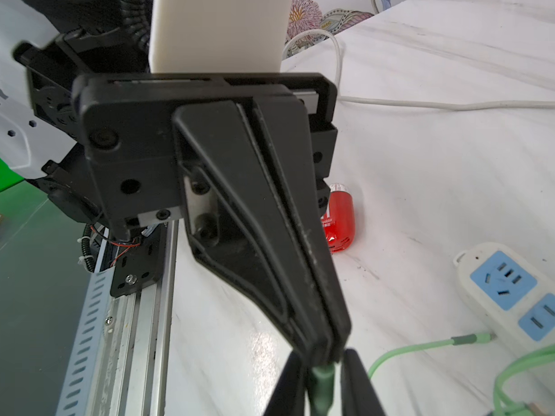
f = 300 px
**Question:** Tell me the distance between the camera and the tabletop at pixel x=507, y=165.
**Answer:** 280 mm

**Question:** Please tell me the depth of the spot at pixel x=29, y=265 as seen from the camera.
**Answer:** 561 mm

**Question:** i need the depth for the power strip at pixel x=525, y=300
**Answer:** 196 mm

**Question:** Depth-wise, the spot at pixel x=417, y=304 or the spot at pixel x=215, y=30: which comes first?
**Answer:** the spot at pixel x=215, y=30

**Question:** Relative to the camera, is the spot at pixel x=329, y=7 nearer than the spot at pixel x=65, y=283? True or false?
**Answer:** false

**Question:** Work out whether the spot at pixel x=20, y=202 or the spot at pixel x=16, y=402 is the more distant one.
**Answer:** the spot at pixel x=20, y=202

